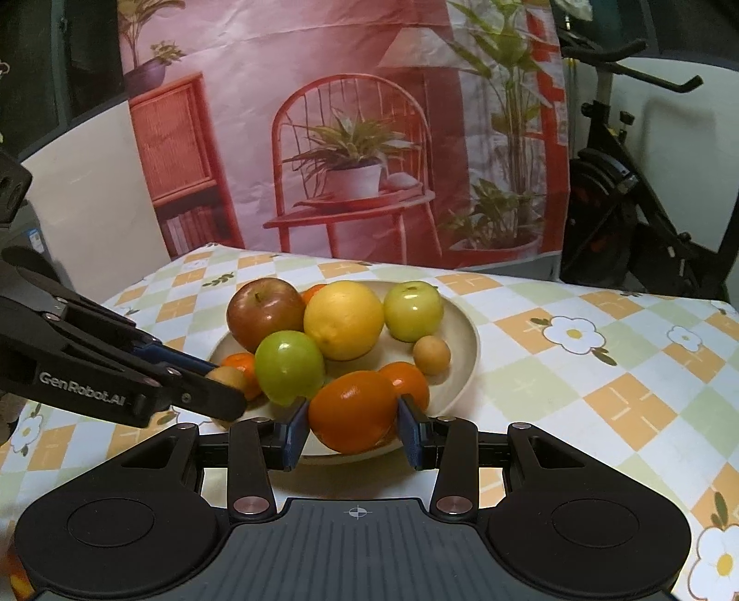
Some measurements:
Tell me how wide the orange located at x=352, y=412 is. 3.7 centimeters or so.
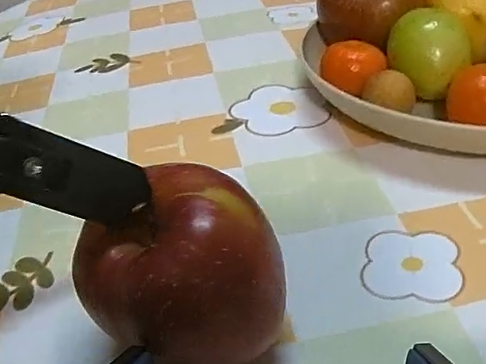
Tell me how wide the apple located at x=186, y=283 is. 5.1 centimeters or so.
